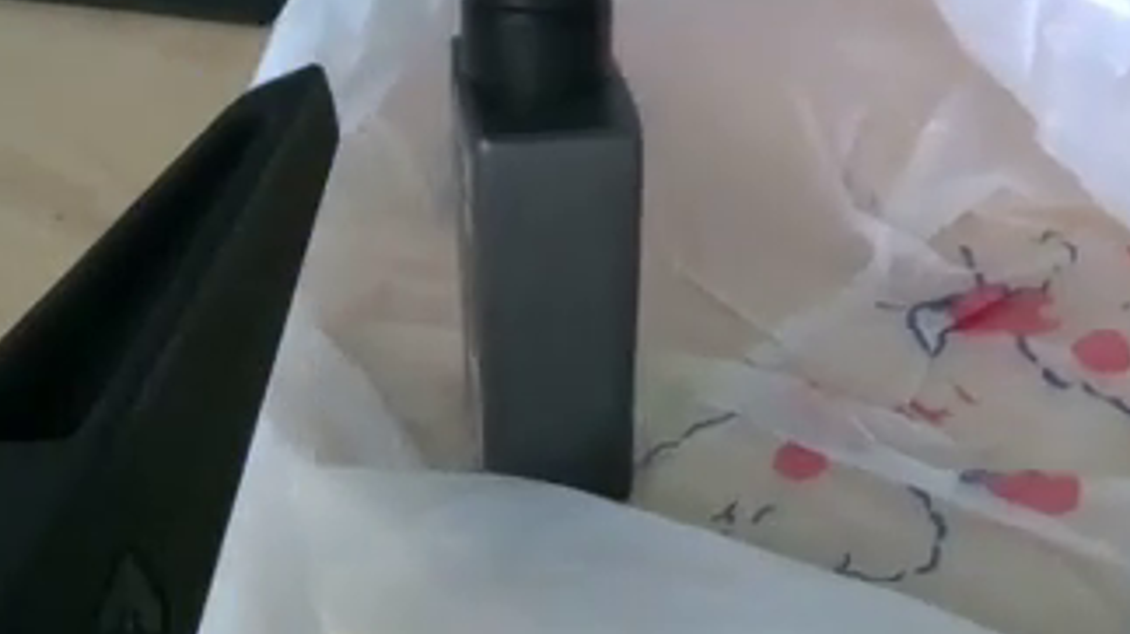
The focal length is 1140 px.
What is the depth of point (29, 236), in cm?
37.4
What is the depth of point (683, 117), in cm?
37.4
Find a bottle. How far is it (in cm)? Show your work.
Position in the image: (547, 131)
Endpoints: (460, 189), (638, 189)
Size in the image = 638 - 460 = 178 px
True size ≈ 3.5 cm
Distance = focal length · true size / size in the image = 1140 · 3.5 / 178 = 22.4 cm
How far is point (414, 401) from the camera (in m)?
0.30
